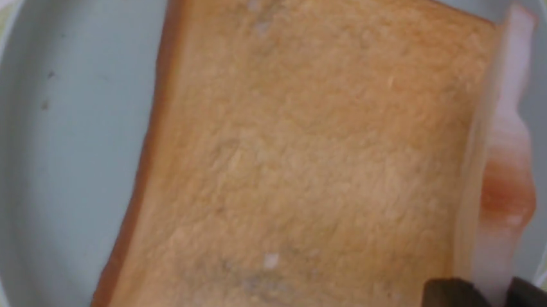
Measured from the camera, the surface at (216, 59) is 0.162 metres away.
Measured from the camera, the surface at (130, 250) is 0.153 metres away.
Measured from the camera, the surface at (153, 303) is 0.153 metres away.
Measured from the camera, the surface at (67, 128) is 0.159 metres away.
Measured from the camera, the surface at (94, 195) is 0.162 metres away.
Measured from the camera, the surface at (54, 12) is 0.152 metres away.
